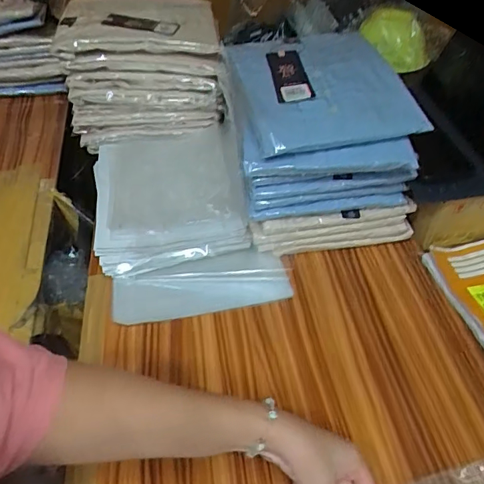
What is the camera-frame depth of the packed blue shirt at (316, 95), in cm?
63.4
